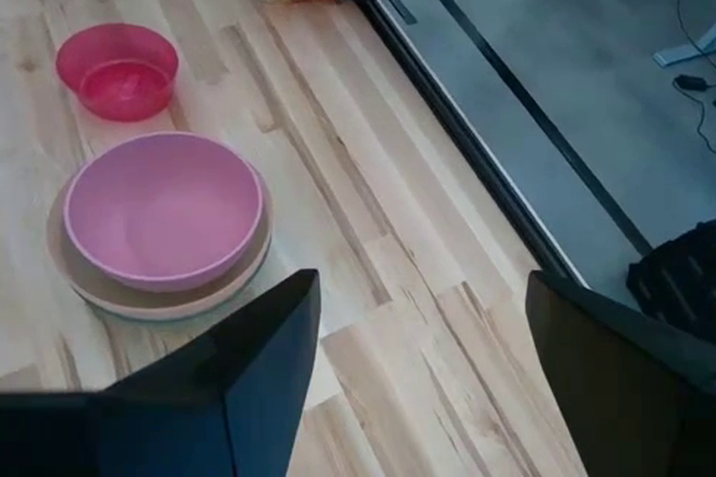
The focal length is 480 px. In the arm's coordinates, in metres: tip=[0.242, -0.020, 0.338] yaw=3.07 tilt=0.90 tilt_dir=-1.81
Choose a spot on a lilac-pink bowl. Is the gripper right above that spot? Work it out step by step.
Lilac-pink bowl: pixel (165, 213)
Where the gripper would land: (309, 436)
Gap right in the image ≈ -0.152 m
Gap up in the image ≈ 0.184 m
Image right, in the arm's axes = (cos(yaw), sin(yaw)) = (cos(3.07), sin(3.07)) = (-0.997, 0.072)
Image up, in the arm's axes = (-sin(yaw), cos(yaw)) = (-0.072, -0.997)
Move = gap right · image right + gap up · image up = -0.152 · (-0.997, 0.072) + 0.184 · (-0.072, -0.997) = (0.138, -0.194) m
Goal = tip + move = (0.242, -0.020) + (0.138, -0.194) = (0.380, -0.214) m
Distance to move = √(0.138² + (-0.194)²) = 0.238 m
Lined up (within 0.02 m)? 0.238 ≥ 0.02, so no
